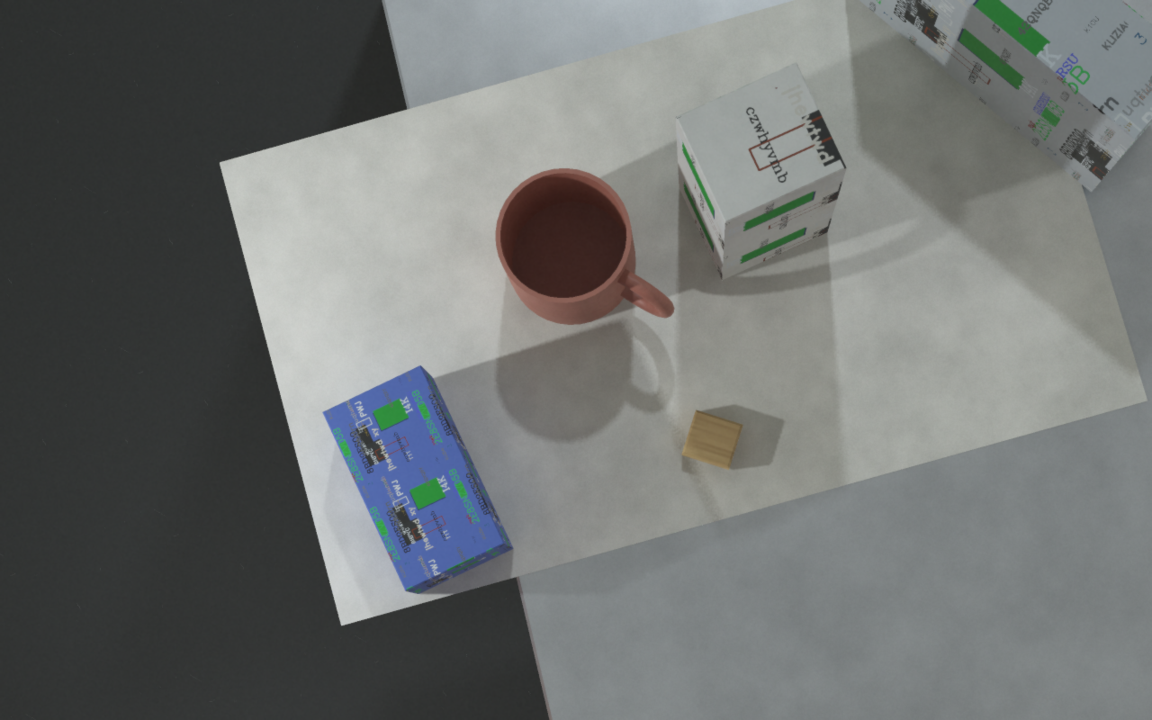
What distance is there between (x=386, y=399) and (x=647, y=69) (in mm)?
285

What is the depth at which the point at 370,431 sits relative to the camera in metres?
1.60

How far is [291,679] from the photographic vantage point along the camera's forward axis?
2.60m

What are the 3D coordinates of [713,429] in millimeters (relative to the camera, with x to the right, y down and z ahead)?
(87, 44, 1653)

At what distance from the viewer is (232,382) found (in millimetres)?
2634

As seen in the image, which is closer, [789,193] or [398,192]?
[789,193]

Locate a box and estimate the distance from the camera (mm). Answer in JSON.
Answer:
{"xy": [418, 481], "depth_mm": 1596}

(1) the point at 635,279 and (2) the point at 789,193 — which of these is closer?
(2) the point at 789,193

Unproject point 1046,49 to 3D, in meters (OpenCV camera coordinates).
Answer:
(0.274, -0.181, 1.512)

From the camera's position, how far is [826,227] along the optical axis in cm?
165.3

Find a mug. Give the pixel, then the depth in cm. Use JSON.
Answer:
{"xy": [571, 249], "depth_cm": 168.1}

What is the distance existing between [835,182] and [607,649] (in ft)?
1.17

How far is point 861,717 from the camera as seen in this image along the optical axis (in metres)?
1.64

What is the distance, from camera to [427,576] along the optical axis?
5.215ft

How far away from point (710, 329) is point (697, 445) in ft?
0.26

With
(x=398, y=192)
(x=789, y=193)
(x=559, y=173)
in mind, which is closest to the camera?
(x=789, y=193)

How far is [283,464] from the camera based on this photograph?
2.62 m

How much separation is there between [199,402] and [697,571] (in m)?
1.08

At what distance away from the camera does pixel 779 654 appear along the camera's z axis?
64.97 inches
